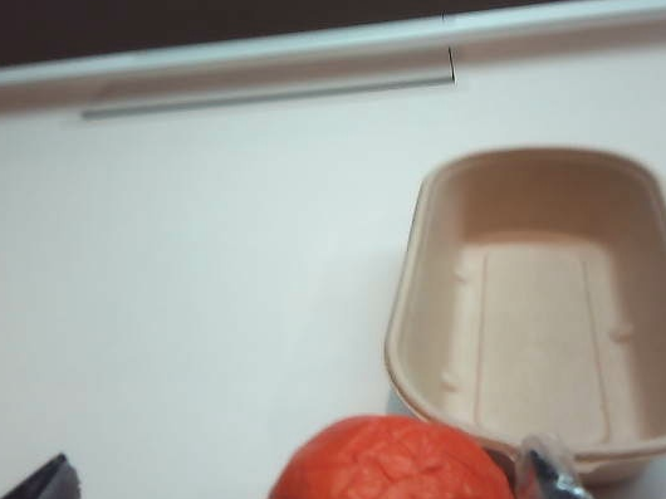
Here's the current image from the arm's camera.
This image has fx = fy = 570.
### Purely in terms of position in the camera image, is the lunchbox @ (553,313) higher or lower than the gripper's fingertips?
higher

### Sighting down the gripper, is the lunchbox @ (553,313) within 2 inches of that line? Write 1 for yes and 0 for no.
0

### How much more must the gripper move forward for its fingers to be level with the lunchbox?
about 6.1 inches

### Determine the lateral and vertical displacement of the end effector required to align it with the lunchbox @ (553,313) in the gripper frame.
3.9 inches right, 3.6 inches down

